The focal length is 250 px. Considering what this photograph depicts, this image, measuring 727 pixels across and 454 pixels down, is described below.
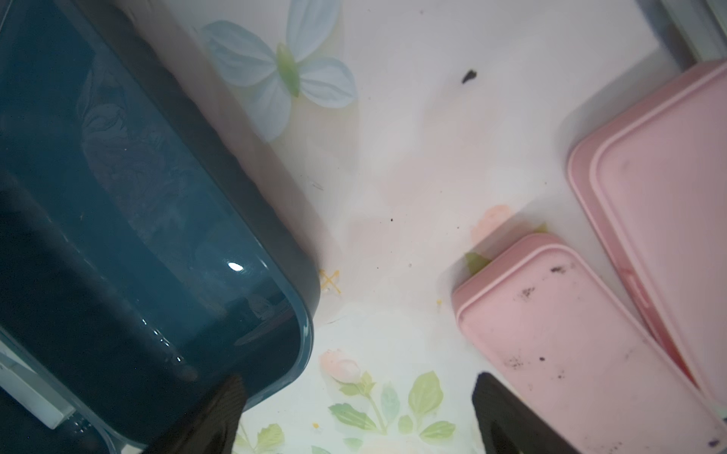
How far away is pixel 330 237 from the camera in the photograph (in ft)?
0.712

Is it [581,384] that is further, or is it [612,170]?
[581,384]

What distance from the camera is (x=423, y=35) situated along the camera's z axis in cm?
16.2

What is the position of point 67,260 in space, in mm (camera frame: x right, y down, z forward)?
(-290, 22, 254)

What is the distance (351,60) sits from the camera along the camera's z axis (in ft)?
0.571

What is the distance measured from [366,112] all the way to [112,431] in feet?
1.090

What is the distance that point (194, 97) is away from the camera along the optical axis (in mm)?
203

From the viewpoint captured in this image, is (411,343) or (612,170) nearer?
(612,170)

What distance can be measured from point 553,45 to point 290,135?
178 mm

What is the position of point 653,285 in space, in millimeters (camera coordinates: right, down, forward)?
(179, 28, 153)

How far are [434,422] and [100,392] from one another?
1.032 feet

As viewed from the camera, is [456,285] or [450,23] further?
[456,285]

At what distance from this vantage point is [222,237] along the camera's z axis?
0.237m

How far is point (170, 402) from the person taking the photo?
253 millimetres

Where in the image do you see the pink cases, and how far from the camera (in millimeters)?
[570,342], 175 millimeters

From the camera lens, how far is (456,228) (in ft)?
0.634

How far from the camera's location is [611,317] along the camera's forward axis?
16.4 centimetres

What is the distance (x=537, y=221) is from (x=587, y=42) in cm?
10.1
